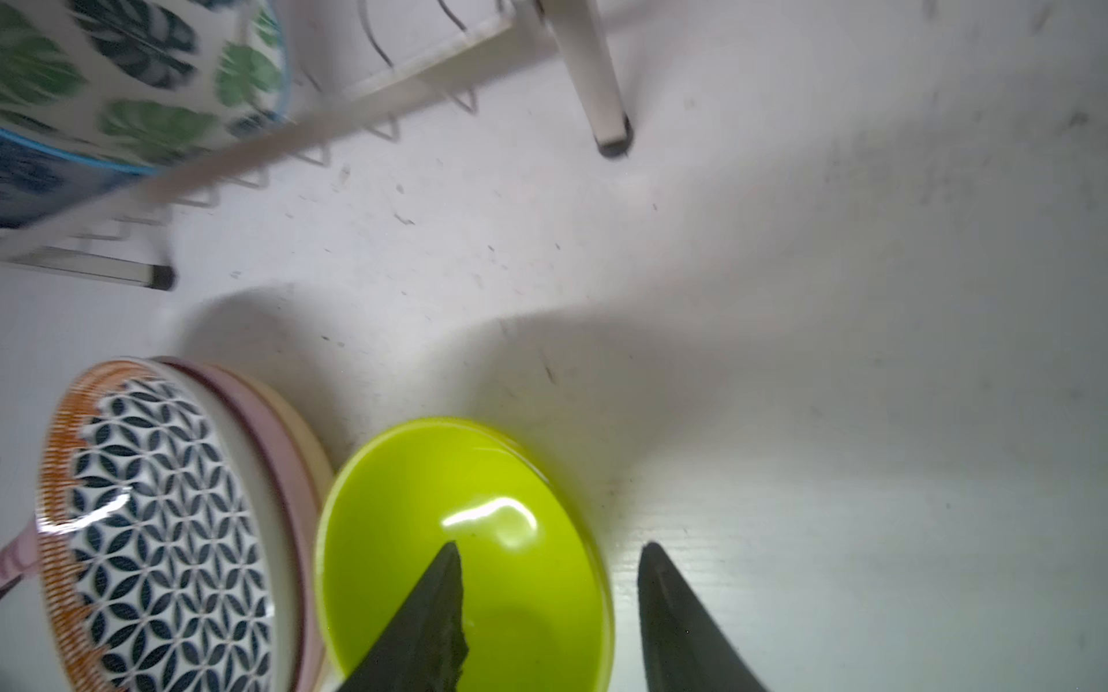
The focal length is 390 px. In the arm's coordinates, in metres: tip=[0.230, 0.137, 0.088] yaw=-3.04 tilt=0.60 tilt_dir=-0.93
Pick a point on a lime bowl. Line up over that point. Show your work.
Lime bowl: pixel (440, 481)
Going straight down, the gripper lands at: (572, 526)
Offset right in the image ≈ -0.068 m
Offset up in the image ≈ -0.002 m
Image right, in the arm's axes = (cos(yaw), sin(yaw)) = (cos(-3.04), sin(-3.04)) = (-0.995, -0.101)
Image up, in the arm's axes = (-sin(yaw), cos(yaw)) = (0.101, -0.995)
Move = offset right × image right + offset up × image up = -0.068 × (-0.995, -0.101) + (-0.002) × (0.101, -0.995) = (0.067, 0.009) m
New position = tip + move = (0.230, 0.137) + (0.067, 0.009) = (0.297, 0.146) m
Length of the move = √(0.067² + 0.009²) = 0.068 m
Lined up before moving (within 0.02 m)? 0.068 ≥ 0.02, so no
